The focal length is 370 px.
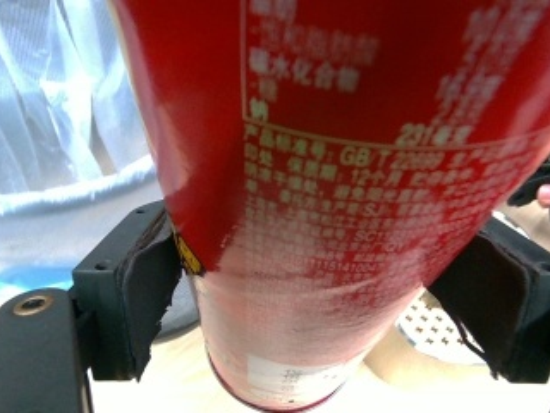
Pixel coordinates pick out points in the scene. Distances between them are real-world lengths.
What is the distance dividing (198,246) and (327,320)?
2.9 centimetres

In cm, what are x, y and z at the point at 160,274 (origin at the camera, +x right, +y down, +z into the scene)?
(-2.6, 1.5, 8.3)

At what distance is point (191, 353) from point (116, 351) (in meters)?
0.342

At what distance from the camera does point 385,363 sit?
0.342 m

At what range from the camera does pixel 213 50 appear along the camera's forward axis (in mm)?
40

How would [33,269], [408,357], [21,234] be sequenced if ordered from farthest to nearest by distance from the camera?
[408,357], [33,269], [21,234]

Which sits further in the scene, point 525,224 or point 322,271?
point 525,224

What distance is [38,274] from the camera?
0.202m

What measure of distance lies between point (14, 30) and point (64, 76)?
4.7 cm

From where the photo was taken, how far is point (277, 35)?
3.7cm

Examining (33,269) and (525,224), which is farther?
(525,224)

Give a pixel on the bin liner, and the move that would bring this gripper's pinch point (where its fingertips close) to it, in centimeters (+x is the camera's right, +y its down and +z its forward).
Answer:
[18, 129], offset (-22.4, -7.2, 19.5)

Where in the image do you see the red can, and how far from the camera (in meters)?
(354, 172), 0.047 meters

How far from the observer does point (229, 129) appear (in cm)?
4.6

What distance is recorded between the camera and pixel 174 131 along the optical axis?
51 mm

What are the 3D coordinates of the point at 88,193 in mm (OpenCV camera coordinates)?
(-84, -6, 167)

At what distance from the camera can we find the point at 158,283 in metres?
0.083

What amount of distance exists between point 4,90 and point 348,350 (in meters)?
0.335

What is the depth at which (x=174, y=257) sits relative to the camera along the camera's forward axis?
88 mm
